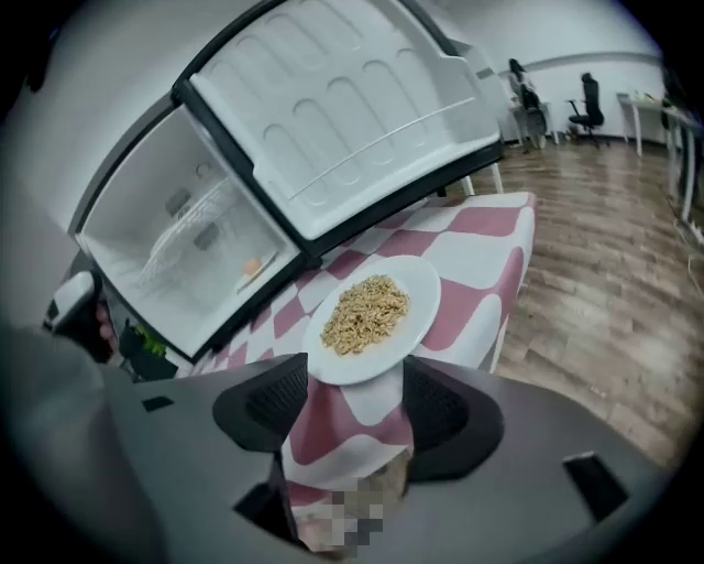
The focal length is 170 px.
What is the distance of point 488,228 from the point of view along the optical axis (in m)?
0.153

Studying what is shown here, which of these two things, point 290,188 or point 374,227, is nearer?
point 290,188

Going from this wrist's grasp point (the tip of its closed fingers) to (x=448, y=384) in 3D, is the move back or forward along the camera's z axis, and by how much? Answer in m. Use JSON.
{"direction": "back", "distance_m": 0.054}

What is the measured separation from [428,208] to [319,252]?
8.30 inches

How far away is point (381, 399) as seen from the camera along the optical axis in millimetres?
101

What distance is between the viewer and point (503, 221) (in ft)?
0.475

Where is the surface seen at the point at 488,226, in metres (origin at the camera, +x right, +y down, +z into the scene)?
(0.155, -0.059, 0.155)

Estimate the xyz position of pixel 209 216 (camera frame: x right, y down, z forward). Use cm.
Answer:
(-37.9, -16.3, 34.6)

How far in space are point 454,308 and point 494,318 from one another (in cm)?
3.5

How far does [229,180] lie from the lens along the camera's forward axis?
26.8 cm

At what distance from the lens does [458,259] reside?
15.2 cm

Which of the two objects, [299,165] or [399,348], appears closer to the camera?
[399,348]

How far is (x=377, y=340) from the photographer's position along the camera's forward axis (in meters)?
0.130

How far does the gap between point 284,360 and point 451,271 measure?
0.508 feet

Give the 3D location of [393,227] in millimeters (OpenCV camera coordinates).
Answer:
(72, -90, 286)

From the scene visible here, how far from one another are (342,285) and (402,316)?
101 millimetres

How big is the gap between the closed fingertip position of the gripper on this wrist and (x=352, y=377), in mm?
28

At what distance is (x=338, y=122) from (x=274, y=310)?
0.343m

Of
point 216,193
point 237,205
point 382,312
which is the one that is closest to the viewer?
point 382,312

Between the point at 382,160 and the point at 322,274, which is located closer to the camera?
the point at 382,160

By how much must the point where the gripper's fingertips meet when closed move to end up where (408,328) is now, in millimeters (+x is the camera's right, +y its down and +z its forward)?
(50, -13, 17)

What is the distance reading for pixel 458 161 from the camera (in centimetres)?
19.7

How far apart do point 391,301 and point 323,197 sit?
0.198 meters

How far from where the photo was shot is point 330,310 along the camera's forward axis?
0.196 m

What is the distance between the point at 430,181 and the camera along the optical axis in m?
0.214

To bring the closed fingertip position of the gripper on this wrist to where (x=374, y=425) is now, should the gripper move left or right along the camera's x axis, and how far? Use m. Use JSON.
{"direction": "right", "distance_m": 0.021}

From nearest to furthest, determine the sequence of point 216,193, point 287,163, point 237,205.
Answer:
point 287,163 < point 216,193 < point 237,205
